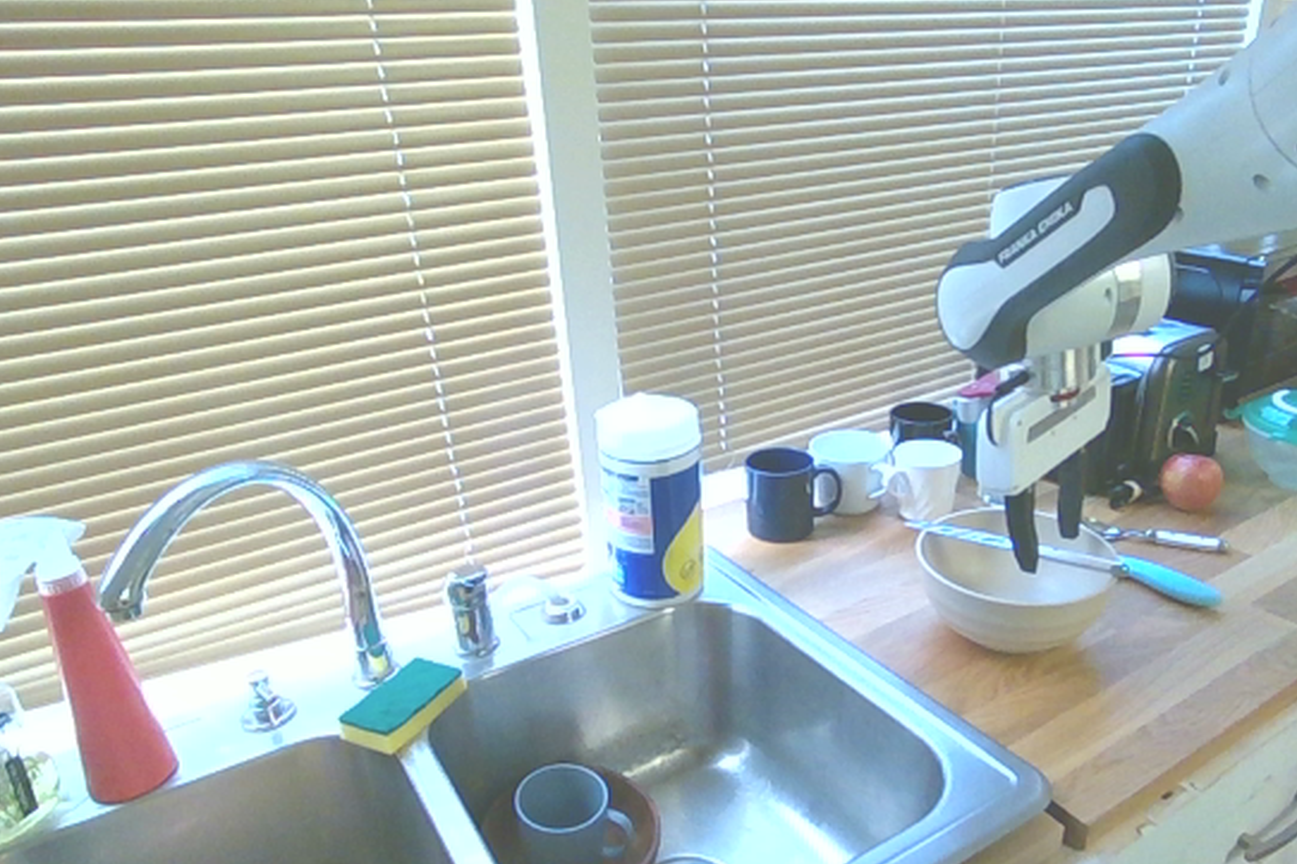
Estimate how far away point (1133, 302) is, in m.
0.71
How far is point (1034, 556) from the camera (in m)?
0.88
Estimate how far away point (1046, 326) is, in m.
0.70
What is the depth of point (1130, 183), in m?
0.55
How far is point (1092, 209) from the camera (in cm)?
58.1
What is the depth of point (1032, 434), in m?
0.83
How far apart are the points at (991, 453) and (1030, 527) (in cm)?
9.6
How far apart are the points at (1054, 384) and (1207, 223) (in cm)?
29.0
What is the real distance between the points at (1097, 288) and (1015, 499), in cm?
22.4
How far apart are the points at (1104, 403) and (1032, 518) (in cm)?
15.1
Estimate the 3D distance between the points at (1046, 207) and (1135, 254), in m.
0.07
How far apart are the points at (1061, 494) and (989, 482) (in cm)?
15.5
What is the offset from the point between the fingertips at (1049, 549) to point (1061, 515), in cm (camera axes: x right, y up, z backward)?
2.1, 3.1, -2.3
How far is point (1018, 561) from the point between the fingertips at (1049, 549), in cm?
5.0
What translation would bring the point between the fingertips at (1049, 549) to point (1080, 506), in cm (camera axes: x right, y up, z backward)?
3.4, 4.1, -1.0
